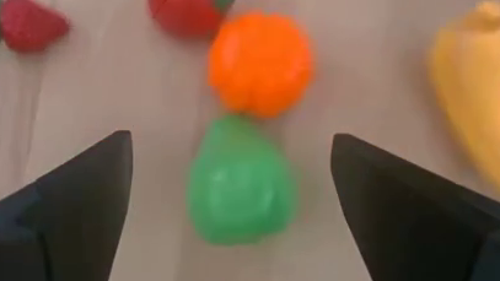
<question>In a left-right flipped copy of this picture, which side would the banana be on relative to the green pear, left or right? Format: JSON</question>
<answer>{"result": "left"}</answer>
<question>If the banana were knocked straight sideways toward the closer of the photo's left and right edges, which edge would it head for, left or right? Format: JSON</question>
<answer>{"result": "right"}</answer>
